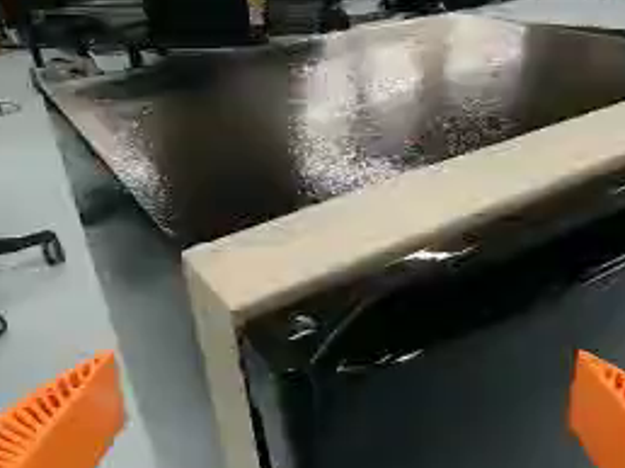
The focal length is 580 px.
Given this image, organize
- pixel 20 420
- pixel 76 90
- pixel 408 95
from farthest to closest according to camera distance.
pixel 76 90, pixel 408 95, pixel 20 420

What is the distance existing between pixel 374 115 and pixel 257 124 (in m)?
0.07

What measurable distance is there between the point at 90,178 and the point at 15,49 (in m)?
5.11

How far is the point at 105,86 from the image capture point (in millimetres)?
464

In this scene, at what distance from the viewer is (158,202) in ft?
0.90

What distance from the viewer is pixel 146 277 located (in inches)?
12.07

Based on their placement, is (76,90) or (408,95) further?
(76,90)

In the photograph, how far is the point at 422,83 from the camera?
0.42 metres

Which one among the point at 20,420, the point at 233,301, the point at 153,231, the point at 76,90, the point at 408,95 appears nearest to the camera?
the point at 20,420

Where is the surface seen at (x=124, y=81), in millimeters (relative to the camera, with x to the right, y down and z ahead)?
(-149, -122, 473)

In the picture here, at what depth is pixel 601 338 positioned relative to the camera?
26.3 centimetres

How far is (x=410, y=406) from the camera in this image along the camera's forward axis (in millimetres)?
207

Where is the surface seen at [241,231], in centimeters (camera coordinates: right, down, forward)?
(-2.9, -0.1, 24.2)

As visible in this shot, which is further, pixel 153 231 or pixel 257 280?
pixel 153 231

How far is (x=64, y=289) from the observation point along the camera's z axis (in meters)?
1.70

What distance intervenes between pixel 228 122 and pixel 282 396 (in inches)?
8.92

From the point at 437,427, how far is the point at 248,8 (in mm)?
3979

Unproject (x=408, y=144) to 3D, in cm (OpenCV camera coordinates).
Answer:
(5.3, -4.9, 31.6)

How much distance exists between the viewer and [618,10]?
194.70 inches

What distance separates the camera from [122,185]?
0.30 meters

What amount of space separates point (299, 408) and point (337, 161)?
15.1 cm

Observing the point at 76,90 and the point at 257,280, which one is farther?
the point at 76,90
